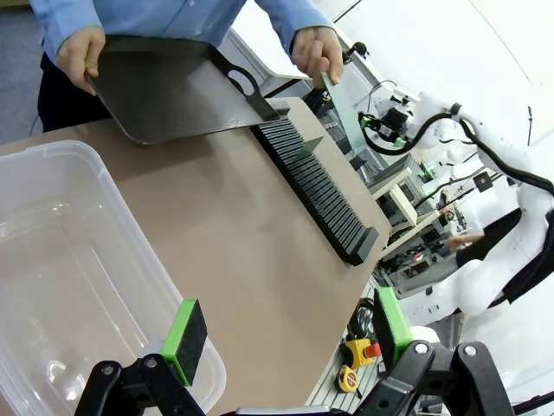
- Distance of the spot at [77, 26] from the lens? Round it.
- 31 cm
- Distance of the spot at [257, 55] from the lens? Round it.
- 106 cm
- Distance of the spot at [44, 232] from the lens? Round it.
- 32 cm
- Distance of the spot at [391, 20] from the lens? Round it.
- 320 cm
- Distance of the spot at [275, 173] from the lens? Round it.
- 75 cm
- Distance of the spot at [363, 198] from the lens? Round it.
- 104 cm
